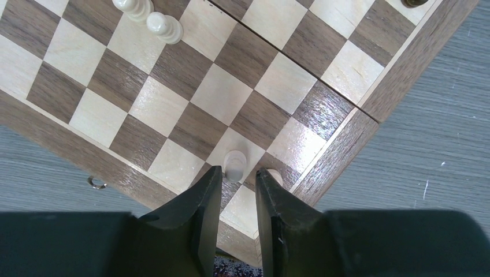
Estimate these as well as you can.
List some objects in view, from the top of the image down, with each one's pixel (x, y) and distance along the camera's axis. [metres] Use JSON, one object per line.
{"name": "white chess piece", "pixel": [167, 28], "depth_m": 0.130}
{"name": "wooden chessboard", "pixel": [299, 88], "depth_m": 0.162}
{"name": "white chess piece", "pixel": [234, 163], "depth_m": 0.165}

